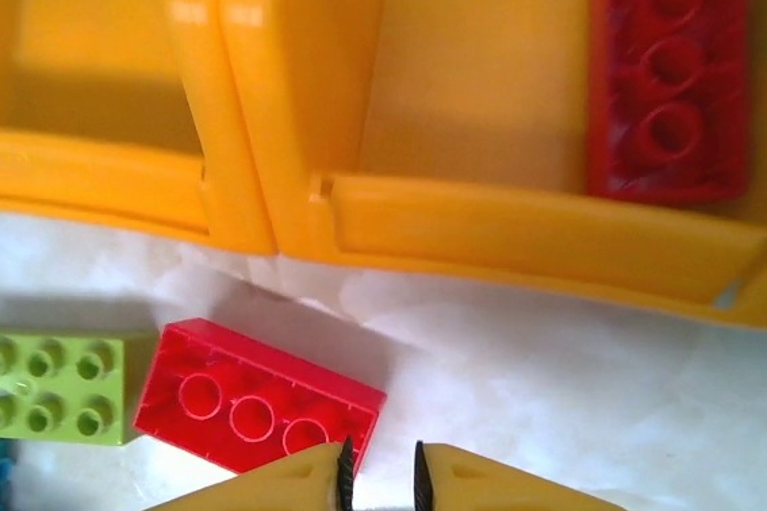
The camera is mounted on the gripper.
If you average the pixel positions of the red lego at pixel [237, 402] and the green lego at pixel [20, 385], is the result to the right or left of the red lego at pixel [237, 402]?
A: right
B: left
B: left
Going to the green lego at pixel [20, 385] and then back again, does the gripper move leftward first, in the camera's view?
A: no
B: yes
B: yes
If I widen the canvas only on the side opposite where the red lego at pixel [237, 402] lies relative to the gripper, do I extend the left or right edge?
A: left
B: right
B: right
